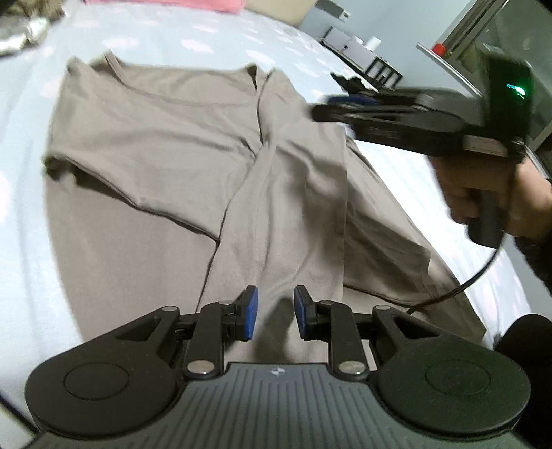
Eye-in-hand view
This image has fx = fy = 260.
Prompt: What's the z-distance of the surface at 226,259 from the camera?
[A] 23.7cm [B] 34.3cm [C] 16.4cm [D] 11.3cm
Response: [C]

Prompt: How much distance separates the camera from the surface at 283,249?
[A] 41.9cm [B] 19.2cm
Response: [B]

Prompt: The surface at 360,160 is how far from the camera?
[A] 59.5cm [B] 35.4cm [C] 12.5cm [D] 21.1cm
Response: [B]

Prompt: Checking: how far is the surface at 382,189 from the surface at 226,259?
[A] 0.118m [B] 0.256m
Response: [B]

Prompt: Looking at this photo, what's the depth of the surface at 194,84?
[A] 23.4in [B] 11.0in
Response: [B]

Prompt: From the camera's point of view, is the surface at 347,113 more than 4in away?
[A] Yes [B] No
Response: [A]

